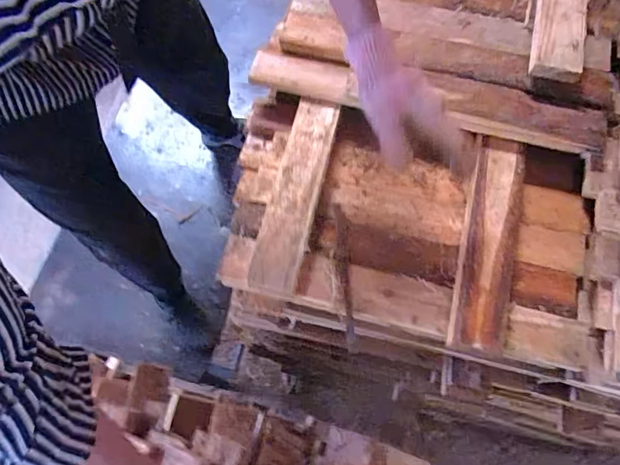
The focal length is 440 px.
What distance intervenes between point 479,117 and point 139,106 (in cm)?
101.0

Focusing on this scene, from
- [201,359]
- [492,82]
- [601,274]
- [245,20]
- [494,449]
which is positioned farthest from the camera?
[494,449]

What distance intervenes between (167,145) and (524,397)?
1.072 m

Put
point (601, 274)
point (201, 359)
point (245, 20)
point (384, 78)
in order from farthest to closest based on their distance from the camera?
point (245, 20)
point (201, 359)
point (601, 274)
point (384, 78)

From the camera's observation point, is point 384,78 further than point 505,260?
No

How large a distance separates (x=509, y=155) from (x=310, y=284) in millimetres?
342

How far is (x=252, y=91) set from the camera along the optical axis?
1.371m

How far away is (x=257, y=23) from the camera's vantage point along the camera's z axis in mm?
1464

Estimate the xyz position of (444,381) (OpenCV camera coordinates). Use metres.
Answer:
(0.210, 0.232, 0.695)

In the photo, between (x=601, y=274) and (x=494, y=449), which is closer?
(x=601, y=274)

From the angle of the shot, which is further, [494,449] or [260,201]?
[494,449]

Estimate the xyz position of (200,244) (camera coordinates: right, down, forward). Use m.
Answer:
(-0.291, 0.033, 1.168)

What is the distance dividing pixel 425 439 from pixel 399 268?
1274 millimetres

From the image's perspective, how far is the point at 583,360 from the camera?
0.585 m

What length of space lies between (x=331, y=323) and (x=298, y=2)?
1.684 ft

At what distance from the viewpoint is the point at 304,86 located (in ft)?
2.249

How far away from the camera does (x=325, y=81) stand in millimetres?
680

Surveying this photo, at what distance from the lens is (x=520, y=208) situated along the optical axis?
0.648 metres

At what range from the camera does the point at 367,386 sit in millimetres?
1661

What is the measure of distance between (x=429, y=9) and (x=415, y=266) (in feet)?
1.356

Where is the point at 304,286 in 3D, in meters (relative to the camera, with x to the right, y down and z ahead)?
(-0.008, 0.074, 0.611)

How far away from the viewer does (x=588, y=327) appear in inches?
23.22

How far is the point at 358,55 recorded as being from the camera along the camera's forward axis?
0.469 m
